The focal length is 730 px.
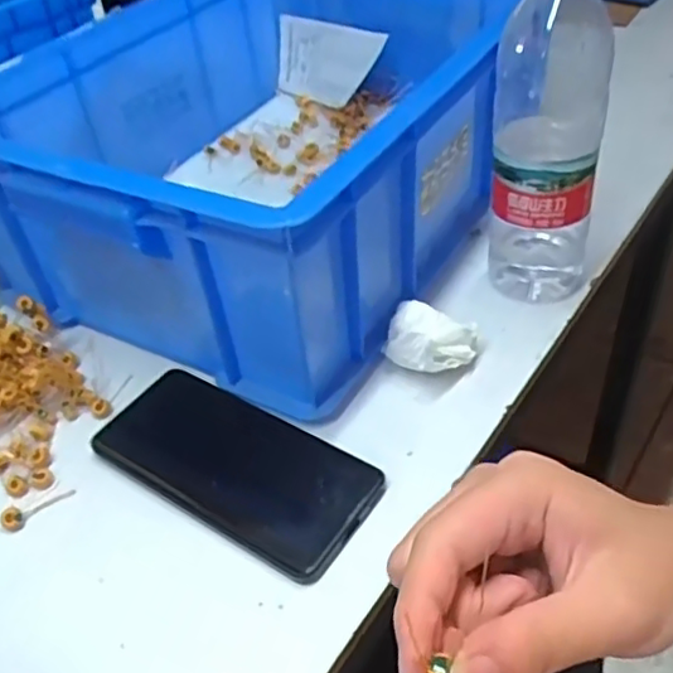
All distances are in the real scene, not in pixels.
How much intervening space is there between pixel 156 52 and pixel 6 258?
211mm

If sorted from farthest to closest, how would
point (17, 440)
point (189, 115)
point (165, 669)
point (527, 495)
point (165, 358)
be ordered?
point (189, 115)
point (165, 358)
point (17, 440)
point (165, 669)
point (527, 495)

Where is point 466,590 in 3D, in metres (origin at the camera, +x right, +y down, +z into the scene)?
(0.043, 0.085, 0.240)

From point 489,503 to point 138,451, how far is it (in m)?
0.24

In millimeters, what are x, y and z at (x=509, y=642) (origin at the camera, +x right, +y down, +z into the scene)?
(51, 91, 214)

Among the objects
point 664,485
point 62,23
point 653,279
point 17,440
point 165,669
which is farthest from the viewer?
point 653,279

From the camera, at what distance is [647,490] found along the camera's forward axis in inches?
52.37

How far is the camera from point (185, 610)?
1.148 ft

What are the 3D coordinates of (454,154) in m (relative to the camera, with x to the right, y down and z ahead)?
(0.081, -0.125, 0.500)

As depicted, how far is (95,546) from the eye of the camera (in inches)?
14.93

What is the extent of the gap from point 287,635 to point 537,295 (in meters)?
0.28

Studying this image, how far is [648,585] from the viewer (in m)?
0.23

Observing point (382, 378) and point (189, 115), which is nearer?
point (382, 378)

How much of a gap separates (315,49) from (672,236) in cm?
115.5

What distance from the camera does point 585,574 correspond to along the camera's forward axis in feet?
0.76

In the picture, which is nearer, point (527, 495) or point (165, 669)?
point (527, 495)

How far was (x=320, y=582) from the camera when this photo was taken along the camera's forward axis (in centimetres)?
35.2

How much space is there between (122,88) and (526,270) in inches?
13.38

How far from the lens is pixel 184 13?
0.60 meters

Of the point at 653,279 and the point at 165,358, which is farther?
the point at 653,279

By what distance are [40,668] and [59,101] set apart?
0.38 m

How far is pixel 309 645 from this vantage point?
0.33m

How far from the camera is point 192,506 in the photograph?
1.268 feet
